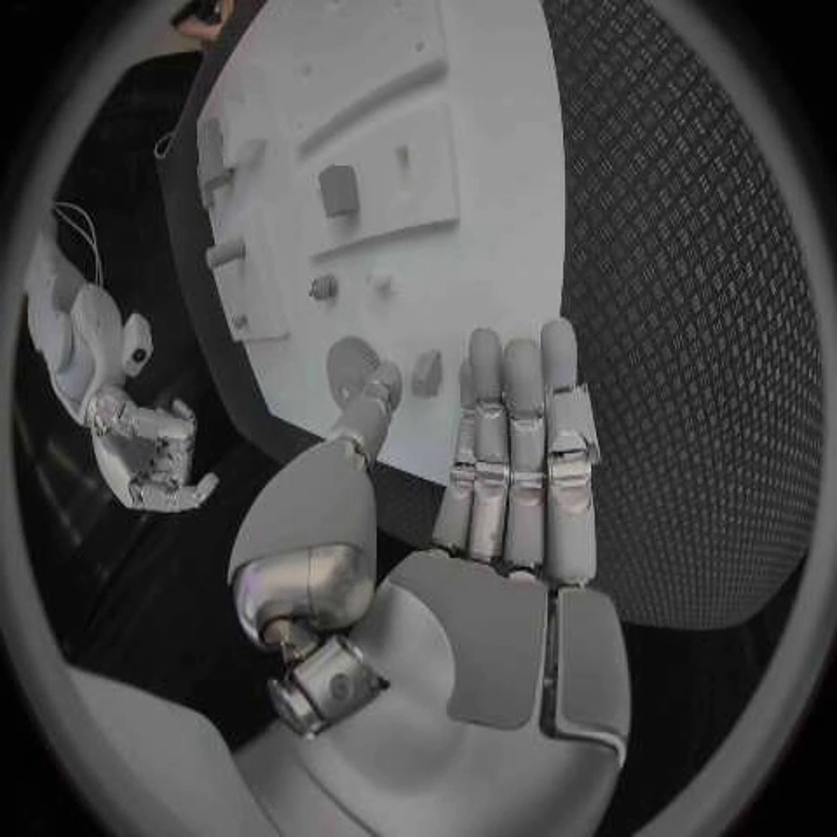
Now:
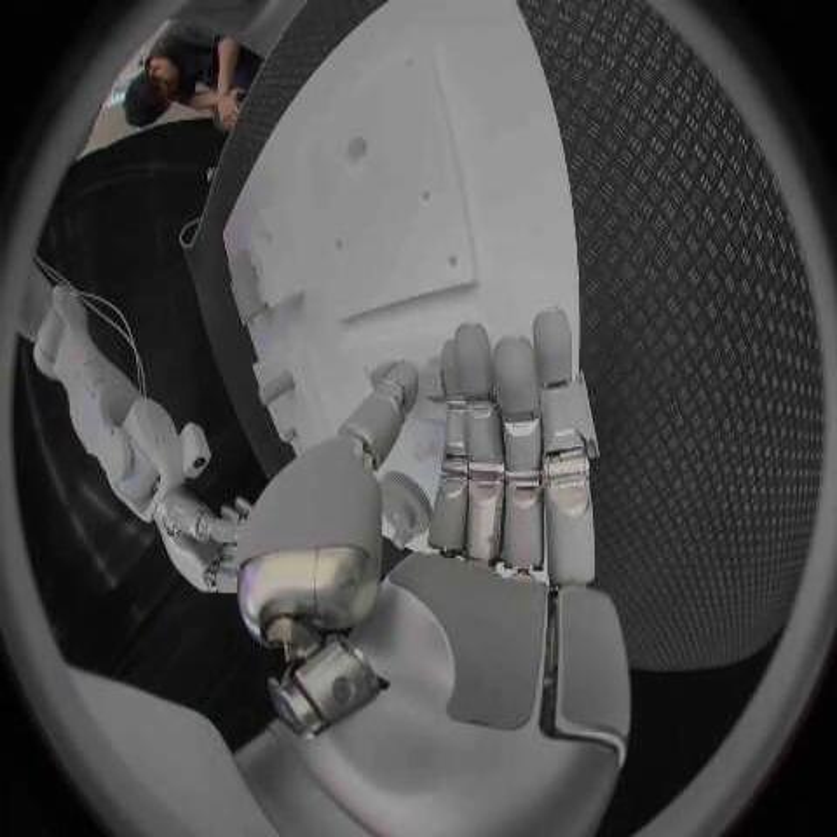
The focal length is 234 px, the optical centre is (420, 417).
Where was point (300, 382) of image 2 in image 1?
[252, 245]
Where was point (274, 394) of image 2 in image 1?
[222, 260]
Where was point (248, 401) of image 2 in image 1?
[207, 313]
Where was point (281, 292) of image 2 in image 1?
[244, 143]
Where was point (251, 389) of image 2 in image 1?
[210, 295]
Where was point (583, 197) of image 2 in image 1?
moved
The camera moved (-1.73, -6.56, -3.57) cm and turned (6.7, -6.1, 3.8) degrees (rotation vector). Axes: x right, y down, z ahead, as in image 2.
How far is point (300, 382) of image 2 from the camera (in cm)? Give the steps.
Match in image 1: (252, 245)
Lens distortion: too large to triangulate
Depth: about 22.1 cm
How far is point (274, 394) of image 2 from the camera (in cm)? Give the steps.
Match in image 1: (222, 260)
Lens distortion: too large to triangulate
Depth: about 21.1 cm
